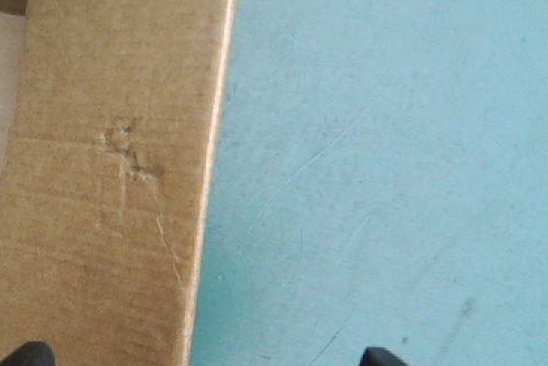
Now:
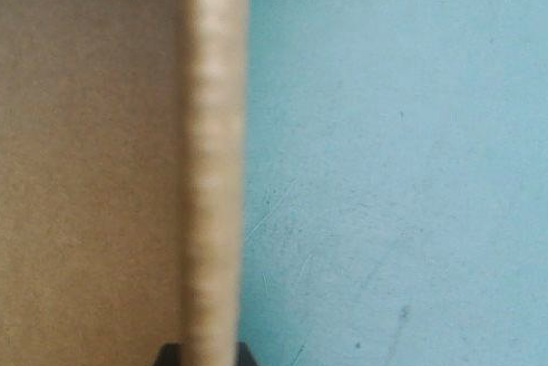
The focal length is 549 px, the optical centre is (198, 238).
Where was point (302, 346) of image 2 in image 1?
[337, 333]
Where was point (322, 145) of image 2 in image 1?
[412, 64]
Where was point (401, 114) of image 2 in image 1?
[522, 39]
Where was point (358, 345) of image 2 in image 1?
[404, 340]
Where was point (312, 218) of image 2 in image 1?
[379, 166]
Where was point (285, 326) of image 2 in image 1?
[320, 305]
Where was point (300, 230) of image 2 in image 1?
[361, 181]
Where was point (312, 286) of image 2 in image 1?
[363, 258]
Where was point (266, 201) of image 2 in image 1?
[323, 132]
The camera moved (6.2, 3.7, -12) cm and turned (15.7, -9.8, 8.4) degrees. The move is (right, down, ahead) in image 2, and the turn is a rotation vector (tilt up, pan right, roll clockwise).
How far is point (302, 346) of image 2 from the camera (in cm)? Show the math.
Match in image 1: (337, 333)
Lens distortion: small
Corrected for the turn = (337, 333) rotated by (-15.7, 9.8, -8.4) degrees = (488, 479)
Parallax in x = 488 - 302 = 186 px
Pixels from centre = 488 - 198 = 290 px
Depth = (focal length * move right - pixels from centre * move ahead) / parallax = (549 * 6.2 - 290 * (-12)) / 186 = (3403.8 - (-3480)) / 186 = 6883.8 / 186 = 37.0 cm
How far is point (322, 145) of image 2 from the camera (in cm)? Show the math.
Match in image 1: (412, 64)
Lens distortion: small
Corrected for the turn = (412, 64) rotated by (-15.7, 9.8, -8.4) degrees = (495, 176)
Parallax in x = 495 - 322 = 173 px
Pixels from centre = 495 - 198 = 297 px
Depth = (focal length * move right - pixels from centre * move ahead) / parallax = (549 * 6.2 - 297 * (-12)) / 173 = (3403.8 - (-3564)) / 173 = 6967.8 / 173 = 40.3 cm
